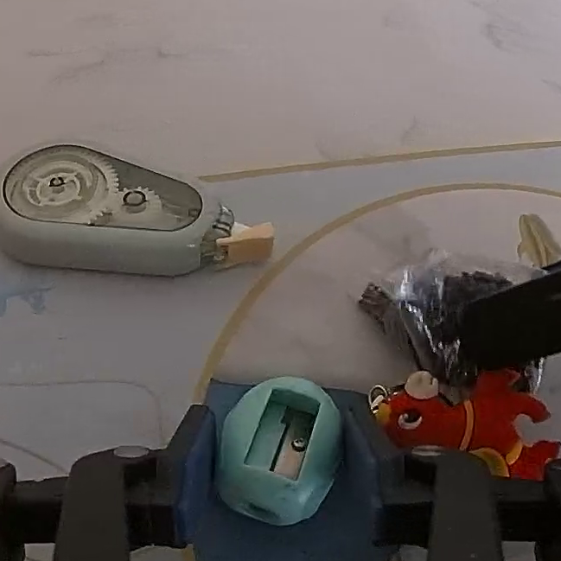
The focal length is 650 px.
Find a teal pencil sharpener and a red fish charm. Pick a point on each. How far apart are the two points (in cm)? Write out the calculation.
Teal pencil sharpener: pixel (283, 437), depth ≈ 14.4 cm
Red fish charm: pixel (417, 414), depth ≈ 15.3 cm
Offset across the image ≈ 3.3 cm
Depth offset = 15.3 − 14.4 = 0.9 cm
Total distance = √(offset across the image² + depth offset²) = √(3.3² + 0.9²) = 3.4 cm
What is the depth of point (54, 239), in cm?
19.1
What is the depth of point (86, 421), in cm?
16.7
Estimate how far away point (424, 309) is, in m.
0.173
